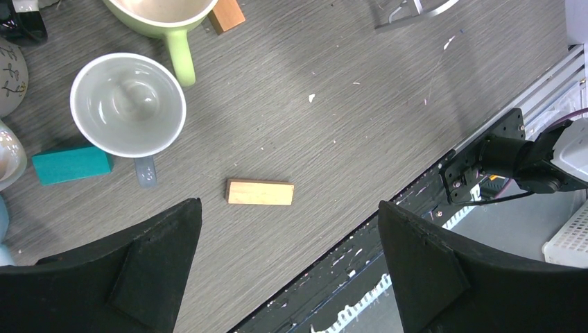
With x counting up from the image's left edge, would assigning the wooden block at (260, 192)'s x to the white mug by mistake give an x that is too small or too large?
Too large

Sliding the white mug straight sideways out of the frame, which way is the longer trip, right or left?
Right

